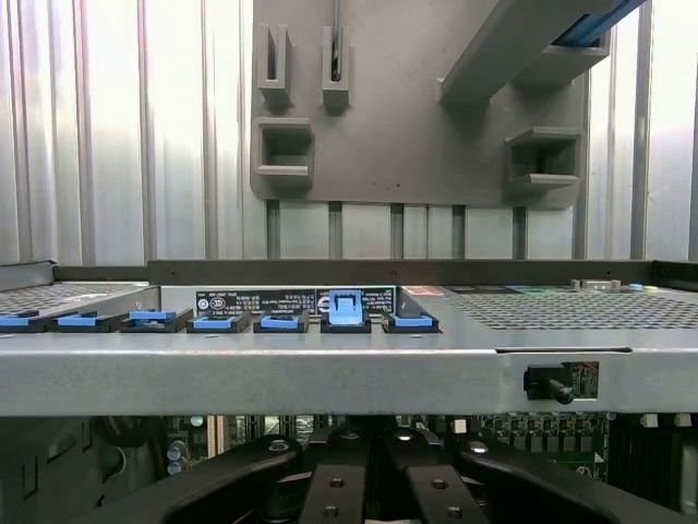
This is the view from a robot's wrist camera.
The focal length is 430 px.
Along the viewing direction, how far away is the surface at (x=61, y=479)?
7.0 in.
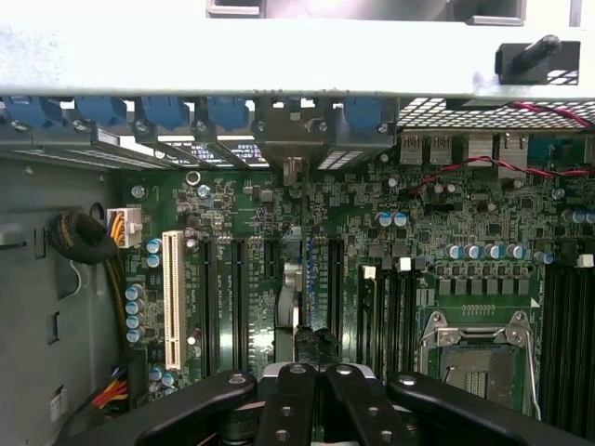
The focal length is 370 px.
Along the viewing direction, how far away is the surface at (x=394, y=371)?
9.5 in.
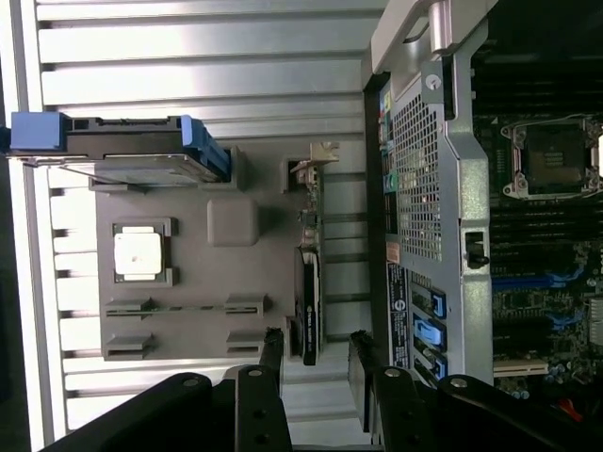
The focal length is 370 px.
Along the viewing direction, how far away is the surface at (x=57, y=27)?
14.0 in.
